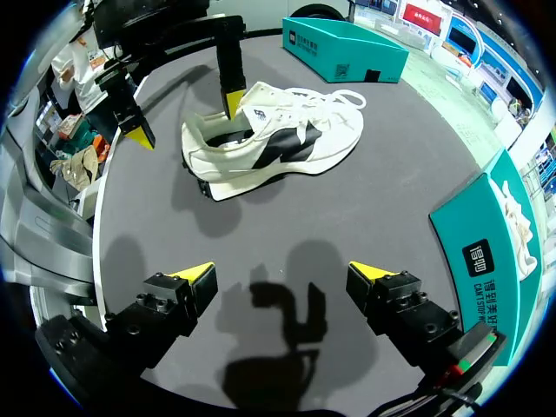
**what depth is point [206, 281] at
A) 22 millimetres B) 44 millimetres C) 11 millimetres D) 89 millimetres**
D

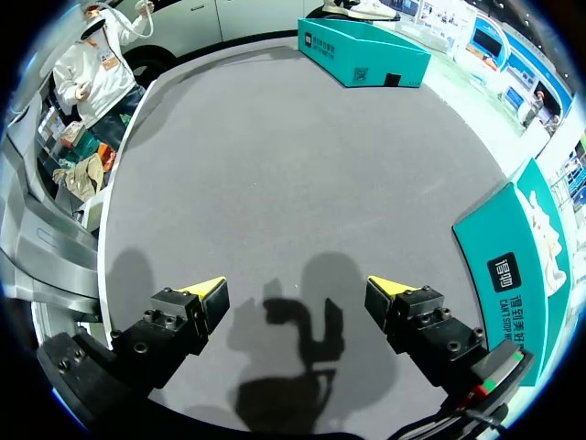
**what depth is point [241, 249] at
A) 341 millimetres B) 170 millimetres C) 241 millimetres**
C

